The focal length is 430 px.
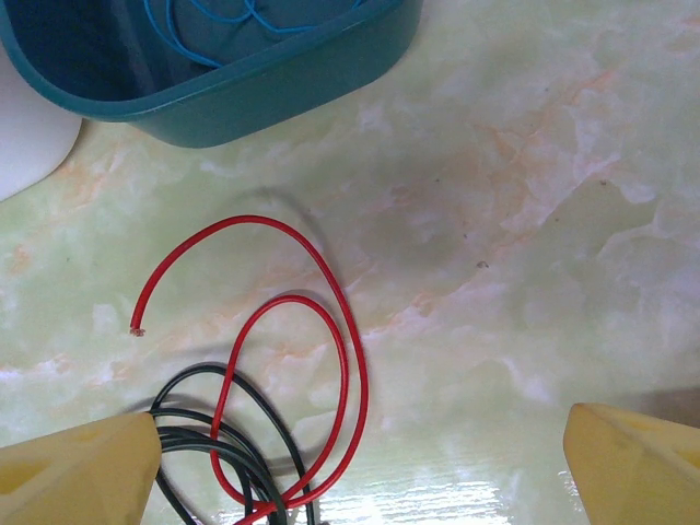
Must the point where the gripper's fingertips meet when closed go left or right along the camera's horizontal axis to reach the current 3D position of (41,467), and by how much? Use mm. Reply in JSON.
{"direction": "left", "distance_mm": 53}

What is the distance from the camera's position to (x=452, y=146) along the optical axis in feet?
0.624

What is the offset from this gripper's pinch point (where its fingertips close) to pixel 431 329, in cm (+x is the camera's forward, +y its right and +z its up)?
(9.1, 3.2, 0.8)

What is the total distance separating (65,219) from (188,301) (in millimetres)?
79

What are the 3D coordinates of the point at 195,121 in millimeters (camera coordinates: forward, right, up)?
(161, -60, 54)

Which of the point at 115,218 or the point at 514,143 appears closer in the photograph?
the point at 514,143

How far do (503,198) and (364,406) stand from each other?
10.8 centimetres

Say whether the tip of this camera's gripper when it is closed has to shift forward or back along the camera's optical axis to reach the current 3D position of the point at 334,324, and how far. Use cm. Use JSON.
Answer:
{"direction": "forward", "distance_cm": 9.5}

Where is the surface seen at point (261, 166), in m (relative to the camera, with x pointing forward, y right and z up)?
(0.200, -0.043, 0.045)

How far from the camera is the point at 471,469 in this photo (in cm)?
17.7

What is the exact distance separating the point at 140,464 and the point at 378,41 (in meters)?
0.149

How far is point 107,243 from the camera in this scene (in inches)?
8.14

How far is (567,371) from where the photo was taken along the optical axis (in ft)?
0.577

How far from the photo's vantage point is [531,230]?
18.3cm

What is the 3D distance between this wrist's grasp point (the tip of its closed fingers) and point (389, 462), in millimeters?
102

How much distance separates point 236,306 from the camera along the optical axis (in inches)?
7.71

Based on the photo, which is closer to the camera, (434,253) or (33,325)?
(434,253)

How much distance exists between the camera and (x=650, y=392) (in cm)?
17.1

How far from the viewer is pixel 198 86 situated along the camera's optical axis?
0.136m

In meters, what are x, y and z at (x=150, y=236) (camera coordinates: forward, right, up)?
(0.204, -0.098, 0.013)

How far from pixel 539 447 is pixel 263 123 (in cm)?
18.1

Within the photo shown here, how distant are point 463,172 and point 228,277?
0.117 metres

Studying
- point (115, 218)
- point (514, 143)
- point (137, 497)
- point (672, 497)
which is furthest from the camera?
point (115, 218)

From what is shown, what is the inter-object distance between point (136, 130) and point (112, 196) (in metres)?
0.035

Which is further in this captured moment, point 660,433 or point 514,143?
point 514,143

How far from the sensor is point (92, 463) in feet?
0.239

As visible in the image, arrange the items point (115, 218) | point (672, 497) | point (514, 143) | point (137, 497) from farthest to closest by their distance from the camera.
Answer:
point (115, 218), point (514, 143), point (137, 497), point (672, 497)
